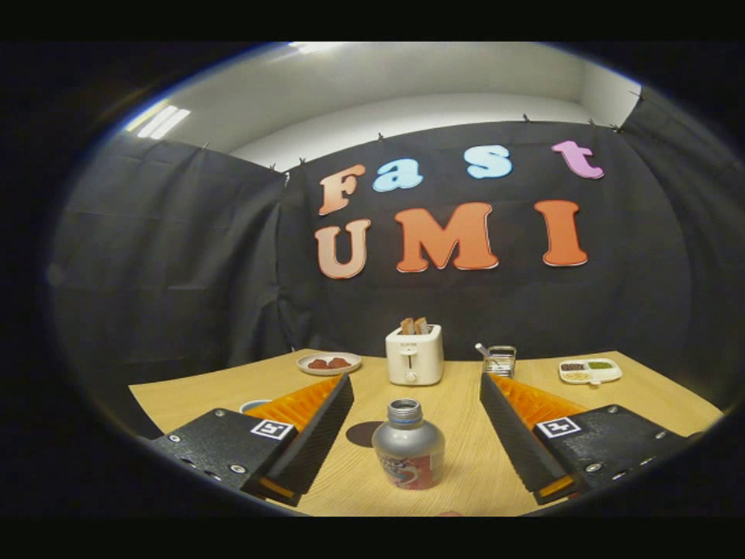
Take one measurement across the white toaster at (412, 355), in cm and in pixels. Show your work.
True span ≈ 14.0 cm
Edges: (386, 358), (442, 353)
Apparent span = √((442 - 386)² + (358 - 353)²) = 56 px
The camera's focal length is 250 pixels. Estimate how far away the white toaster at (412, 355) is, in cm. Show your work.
Depth = focal length · true span / apparent span = 250 · 14.0 / 56 = 62.5 cm
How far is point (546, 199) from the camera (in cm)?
76.1
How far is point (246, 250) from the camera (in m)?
0.986
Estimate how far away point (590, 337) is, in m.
0.729
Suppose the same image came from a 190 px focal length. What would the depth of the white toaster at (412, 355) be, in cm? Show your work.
Depth = focal length · true span / apparent span = 190 · 14.0 / 56 = 47.5 cm
